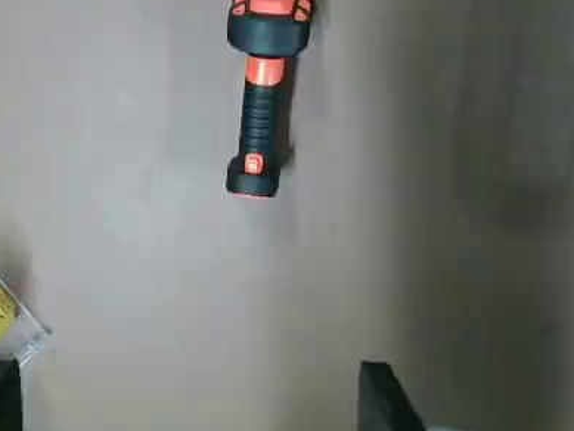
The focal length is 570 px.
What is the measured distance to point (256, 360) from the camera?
64.2 cm

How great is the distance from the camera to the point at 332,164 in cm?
57.5

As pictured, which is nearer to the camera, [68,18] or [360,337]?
[68,18]

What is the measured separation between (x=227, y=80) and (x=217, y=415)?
37.9 centimetres

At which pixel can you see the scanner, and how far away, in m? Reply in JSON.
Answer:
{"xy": [260, 87], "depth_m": 0.482}

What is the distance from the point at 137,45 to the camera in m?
0.536

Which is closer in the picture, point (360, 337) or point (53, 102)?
point (53, 102)

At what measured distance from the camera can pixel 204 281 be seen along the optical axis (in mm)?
612

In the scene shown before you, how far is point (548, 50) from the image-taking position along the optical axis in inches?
21.49

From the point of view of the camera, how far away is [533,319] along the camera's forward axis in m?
0.629

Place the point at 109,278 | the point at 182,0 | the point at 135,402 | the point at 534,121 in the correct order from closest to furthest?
1. the point at 182,0
2. the point at 534,121
3. the point at 109,278
4. the point at 135,402

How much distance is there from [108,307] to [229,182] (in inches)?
8.75

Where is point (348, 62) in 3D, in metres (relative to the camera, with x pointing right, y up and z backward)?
(0.058, 0.145, -0.546)

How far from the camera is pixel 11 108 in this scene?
21.70 inches

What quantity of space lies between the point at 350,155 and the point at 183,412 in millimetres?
350

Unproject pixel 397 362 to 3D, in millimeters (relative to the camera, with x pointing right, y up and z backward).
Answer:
(117, -158, -643)

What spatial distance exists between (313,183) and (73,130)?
250mm

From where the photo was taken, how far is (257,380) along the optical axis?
649mm
